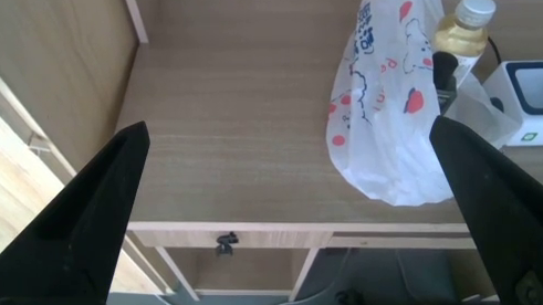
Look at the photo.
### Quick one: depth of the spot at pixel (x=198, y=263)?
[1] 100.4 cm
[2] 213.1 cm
[1]

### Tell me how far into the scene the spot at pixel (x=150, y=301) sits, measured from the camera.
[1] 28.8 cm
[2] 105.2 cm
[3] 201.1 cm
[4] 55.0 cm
[2]

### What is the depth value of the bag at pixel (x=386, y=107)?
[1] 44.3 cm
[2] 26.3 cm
[1]

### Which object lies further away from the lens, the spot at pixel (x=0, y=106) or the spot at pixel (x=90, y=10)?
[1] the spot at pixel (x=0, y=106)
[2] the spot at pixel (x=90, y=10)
[2]

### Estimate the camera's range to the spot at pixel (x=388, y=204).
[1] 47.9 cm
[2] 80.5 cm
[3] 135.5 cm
[1]

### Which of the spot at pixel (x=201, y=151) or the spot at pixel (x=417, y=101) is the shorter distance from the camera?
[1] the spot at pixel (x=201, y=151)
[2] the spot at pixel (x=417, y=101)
[2]

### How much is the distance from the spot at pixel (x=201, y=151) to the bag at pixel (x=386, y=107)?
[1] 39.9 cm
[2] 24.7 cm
[2]

